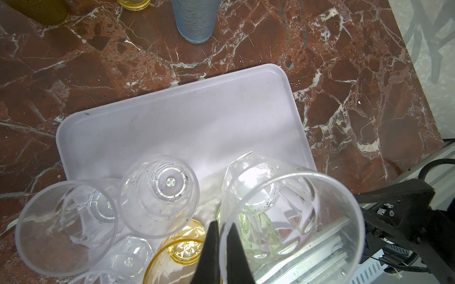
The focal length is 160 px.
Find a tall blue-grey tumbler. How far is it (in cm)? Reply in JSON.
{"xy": [195, 13], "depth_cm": 22.0}
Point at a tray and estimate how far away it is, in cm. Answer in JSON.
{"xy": [207, 120], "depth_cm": 27.9}
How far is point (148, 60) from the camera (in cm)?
27.0
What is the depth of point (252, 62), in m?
0.308
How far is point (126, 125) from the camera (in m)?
0.252
